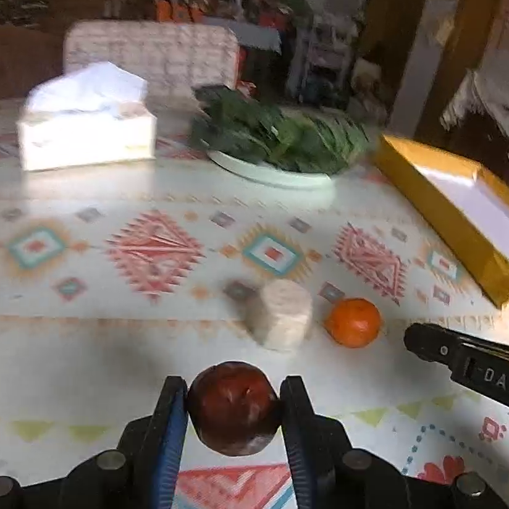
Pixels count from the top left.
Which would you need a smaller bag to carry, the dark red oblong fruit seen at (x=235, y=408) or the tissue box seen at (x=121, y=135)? the dark red oblong fruit
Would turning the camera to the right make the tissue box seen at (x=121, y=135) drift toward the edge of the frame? yes
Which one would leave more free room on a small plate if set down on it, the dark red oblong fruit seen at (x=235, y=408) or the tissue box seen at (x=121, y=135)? the dark red oblong fruit
